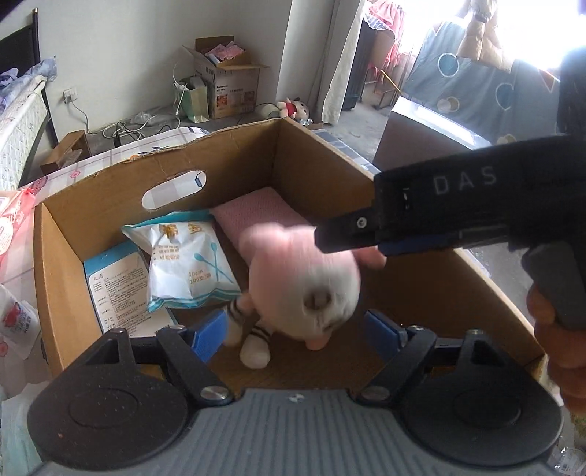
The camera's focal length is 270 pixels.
- In terms of distance from the camera, does the spot at x=293, y=207 exceed the spot at x=437, y=61?
(A) No
(B) Yes
- A
- Measure the spot at x=293, y=207 to the spot at x=342, y=52, straight line.
(A) 77.9 centimetres
(B) 132.7 centimetres
- B
- Which is at less depth: the spot at x=229, y=346 or the spot at x=188, y=71?
(A) the spot at x=188, y=71
(B) the spot at x=229, y=346
- B
- Of the two, the spot at x=342, y=52 and the spot at x=231, y=242, which is closest to the camera?
(A) the spot at x=342, y=52
(B) the spot at x=231, y=242
- B
- Any idea how far the spot at x=231, y=242 is from the spot at x=231, y=86?
(A) 147.0 centimetres
(B) 62.8 centimetres
(C) 41.1 centimetres
(D) 96.1 centimetres
- A
- Does the spot at x=231, y=86 fall at a range of less than 63 centimetres from the camera?
(A) No
(B) Yes
- A
